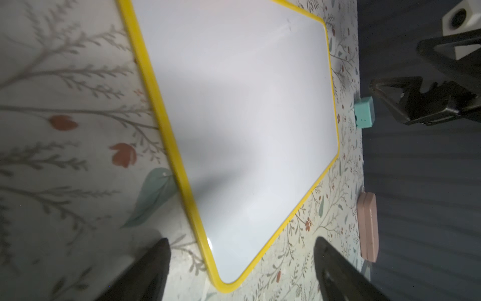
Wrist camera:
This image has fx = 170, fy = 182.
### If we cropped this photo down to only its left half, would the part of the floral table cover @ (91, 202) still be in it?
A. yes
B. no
A

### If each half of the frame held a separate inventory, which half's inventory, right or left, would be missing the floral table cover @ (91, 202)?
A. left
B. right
B

